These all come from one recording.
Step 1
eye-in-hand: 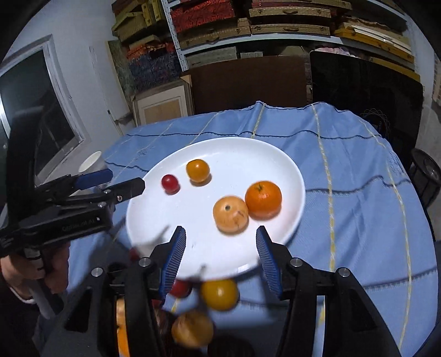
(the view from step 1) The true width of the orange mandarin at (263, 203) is 1.7 inches.
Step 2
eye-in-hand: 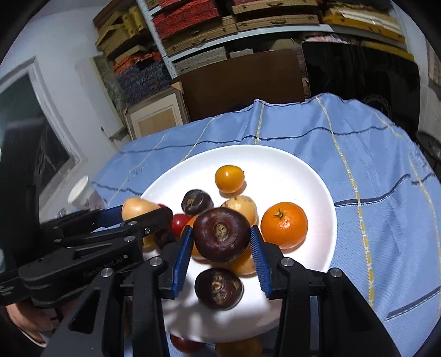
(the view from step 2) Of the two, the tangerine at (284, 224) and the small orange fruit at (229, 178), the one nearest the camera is the tangerine.
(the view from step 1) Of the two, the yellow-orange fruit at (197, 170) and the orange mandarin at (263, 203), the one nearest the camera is the orange mandarin.
